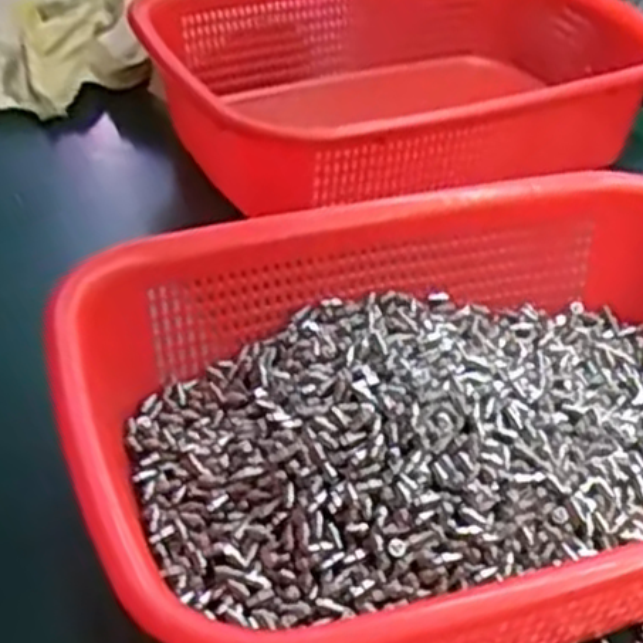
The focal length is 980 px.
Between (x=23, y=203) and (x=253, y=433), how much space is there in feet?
1.18

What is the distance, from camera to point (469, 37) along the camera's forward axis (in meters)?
0.70

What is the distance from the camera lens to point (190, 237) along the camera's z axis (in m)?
0.40

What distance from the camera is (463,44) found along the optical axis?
0.70 metres

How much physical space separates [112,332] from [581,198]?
0.689 feet

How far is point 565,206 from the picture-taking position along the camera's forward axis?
0.44 m

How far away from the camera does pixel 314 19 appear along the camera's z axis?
668mm

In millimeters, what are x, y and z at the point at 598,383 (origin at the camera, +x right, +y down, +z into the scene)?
(121, 27, 421)

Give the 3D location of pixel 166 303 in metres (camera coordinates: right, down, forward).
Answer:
(-0.061, -0.006, 0.398)

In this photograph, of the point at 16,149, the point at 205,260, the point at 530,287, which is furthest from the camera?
the point at 16,149

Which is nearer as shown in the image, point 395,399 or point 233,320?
point 395,399

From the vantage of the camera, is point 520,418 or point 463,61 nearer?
point 520,418

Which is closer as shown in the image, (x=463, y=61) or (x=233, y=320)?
(x=233, y=320)

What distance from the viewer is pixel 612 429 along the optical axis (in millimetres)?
393

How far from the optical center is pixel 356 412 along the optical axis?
0.36 meters

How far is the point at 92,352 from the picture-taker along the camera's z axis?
1.253ft

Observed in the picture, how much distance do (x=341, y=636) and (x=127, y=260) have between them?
0.629 ft

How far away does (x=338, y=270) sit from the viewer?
0.43m

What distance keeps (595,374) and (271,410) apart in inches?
5.87

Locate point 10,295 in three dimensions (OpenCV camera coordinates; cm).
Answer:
(-22.3, -1.6, 73.6)

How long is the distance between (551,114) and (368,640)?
14.49 inches

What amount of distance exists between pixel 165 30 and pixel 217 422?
0.974ft

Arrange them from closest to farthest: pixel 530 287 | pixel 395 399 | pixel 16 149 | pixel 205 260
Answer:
pixel 395 399
pixel 205 260
pixel 530 287
pixel 16 149
